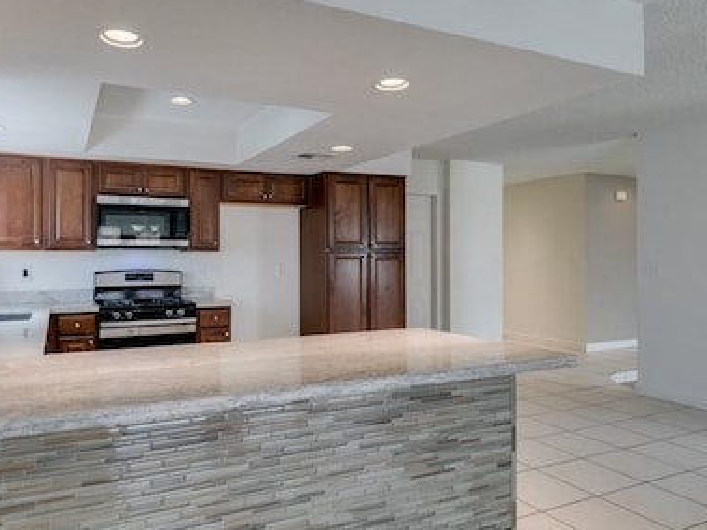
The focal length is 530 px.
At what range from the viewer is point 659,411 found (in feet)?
15.6

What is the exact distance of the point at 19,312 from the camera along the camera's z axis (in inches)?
146

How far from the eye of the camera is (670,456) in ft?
12.1

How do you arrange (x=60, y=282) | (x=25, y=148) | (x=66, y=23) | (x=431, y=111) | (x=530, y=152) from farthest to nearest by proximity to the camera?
(x=530, y=152) > (x=60, y=282) > (x=25, y=148) > (x=431, y=111) > (x=66, y=23)

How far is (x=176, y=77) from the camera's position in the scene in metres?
2.30

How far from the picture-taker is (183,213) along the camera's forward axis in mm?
4538

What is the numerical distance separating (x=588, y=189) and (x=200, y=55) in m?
6.44

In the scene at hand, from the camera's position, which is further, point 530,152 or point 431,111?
point 530,152

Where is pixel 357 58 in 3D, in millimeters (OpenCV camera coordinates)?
(7, -829, 2132)

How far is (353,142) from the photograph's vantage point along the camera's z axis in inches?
147

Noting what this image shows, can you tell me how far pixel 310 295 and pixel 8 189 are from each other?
2.80 m

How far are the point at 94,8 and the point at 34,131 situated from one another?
214 cm

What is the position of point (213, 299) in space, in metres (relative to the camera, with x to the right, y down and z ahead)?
(-1.36, 0.33, 5.03)

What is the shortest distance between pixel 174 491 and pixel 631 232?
24.9 ft

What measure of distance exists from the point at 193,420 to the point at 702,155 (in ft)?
15.9

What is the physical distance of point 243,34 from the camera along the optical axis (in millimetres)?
1881

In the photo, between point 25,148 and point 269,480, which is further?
point 25,148

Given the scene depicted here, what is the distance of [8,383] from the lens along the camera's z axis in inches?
58.9

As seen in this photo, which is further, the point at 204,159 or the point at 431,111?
the point at 204,159

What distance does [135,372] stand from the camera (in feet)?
5.54

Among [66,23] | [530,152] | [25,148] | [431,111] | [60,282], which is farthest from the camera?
[530,152]

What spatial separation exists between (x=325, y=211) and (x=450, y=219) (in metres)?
1.99

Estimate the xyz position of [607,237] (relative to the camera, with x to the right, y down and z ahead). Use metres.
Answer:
(3.36, -0.37, 7.49)
